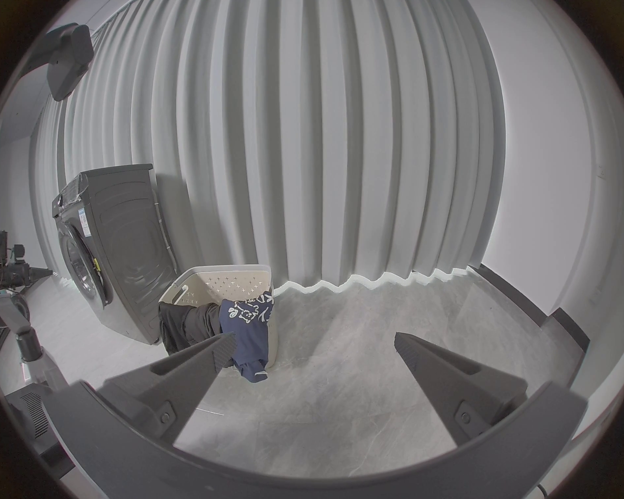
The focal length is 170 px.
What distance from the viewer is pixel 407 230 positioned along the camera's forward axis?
94.6cm

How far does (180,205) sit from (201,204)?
6.64 inches

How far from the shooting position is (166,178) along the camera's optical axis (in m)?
0.748

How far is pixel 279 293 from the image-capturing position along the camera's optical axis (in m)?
1.042

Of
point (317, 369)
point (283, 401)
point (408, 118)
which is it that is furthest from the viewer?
point (408, 118)

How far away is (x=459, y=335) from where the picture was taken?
63.0cm

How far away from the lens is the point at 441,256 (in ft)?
3.458

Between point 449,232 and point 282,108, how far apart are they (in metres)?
1.256

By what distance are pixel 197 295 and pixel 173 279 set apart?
1.148ft

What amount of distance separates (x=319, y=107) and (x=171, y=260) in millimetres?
1147

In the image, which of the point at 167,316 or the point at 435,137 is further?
the point at 435,137

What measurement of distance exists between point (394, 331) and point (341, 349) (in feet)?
0.906

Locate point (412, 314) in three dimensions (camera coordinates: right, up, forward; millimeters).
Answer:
(545, -355, 816)

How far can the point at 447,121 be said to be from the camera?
664mm

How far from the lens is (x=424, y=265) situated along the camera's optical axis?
1.051m

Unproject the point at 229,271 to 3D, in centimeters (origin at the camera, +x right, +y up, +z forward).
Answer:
(-33.6, -9.1, 65.7)

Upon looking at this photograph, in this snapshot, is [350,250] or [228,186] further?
[350,250]

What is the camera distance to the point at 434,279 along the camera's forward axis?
1.084 meters

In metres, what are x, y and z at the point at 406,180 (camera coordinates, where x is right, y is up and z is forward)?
(0.529, 0.382, 0.843)

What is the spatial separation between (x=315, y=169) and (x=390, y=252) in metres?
0.687

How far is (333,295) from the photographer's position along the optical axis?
1.009 m

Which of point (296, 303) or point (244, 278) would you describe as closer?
point (244, 278)

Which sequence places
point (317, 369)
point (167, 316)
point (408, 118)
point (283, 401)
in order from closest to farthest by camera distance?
point (167, 316) → point (283, 401) → point (317, 369) → point (408, 118)
